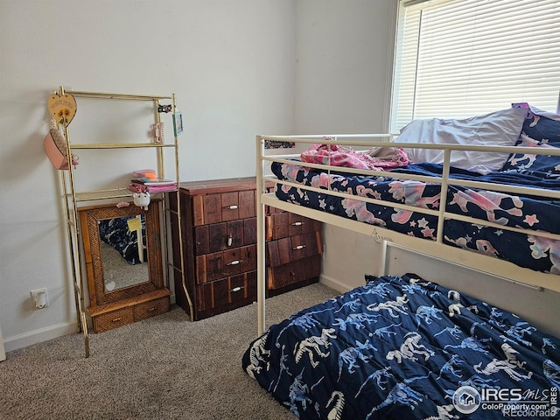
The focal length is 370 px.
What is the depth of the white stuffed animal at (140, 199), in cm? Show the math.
Opposite edges: (144, 191), (144, 210)
Physical size ≈ 11.3 cm
Size in the image = 210 − 191 = 19 px
Distance from the camera = focal length × physical size / size in the image = 370 × 11.3 / 19 = 220.1 cm
